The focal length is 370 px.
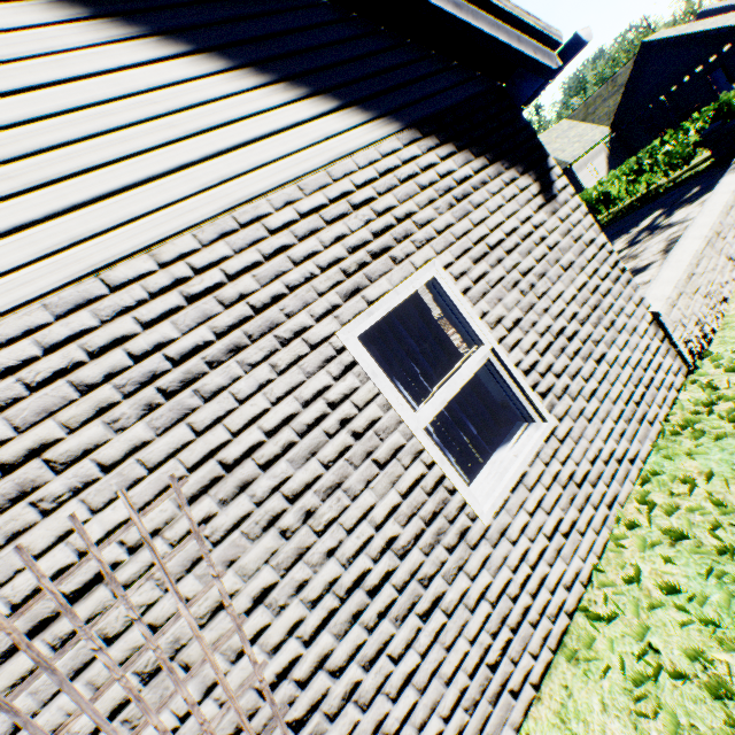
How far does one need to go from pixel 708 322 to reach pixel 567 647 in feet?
12.8

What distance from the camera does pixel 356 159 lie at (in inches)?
104

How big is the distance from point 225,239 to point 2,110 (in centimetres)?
114

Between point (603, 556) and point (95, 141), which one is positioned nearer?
point (95, 141)

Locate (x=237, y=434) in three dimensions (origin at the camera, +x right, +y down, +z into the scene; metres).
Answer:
(-0.68, 0.35, 1.92)

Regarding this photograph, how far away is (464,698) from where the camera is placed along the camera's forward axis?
6.98ft

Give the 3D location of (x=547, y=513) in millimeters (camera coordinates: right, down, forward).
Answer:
(1310, 1067, 2678)

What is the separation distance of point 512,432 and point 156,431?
4.67m

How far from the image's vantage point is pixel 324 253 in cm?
237

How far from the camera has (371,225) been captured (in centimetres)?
257

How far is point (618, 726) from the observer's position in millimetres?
1966

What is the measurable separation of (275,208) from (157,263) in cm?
77

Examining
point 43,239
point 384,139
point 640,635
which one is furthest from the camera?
point 384,139

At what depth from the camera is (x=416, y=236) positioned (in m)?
2.72

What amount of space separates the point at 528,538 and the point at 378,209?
2544 mm

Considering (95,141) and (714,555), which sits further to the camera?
(714,555)

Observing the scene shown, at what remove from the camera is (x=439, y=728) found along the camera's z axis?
203 centimetres

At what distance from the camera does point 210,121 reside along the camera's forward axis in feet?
7.33

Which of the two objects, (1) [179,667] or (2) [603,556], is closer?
(1) [179,667]

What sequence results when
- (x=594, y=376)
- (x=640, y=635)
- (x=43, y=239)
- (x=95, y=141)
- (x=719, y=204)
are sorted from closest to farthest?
(x=43, y=239) → (x=95, y=141) → (x=640, y=635) → (x=594, y=376) → (x=719, y=204)

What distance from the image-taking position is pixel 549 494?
2727 millimetres

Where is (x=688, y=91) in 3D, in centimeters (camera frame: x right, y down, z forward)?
(2713, -2335, 3106)

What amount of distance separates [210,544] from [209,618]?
0.32 m
